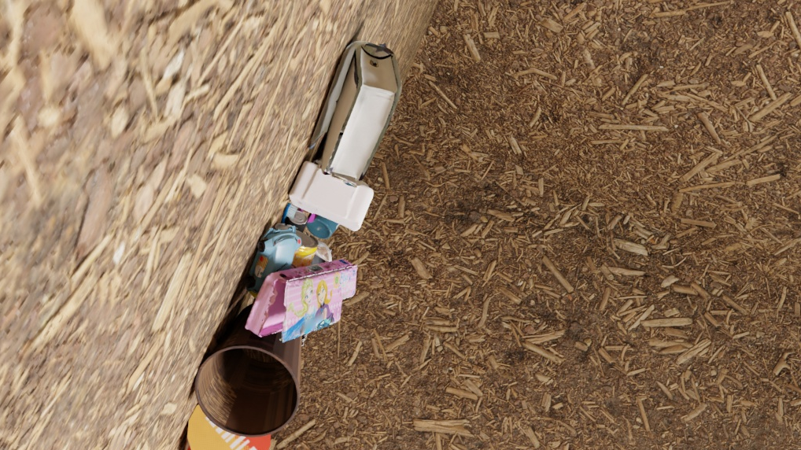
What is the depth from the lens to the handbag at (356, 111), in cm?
93.1
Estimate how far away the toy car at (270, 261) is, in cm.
92.2
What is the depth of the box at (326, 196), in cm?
99.3
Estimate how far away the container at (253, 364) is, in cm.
97.1
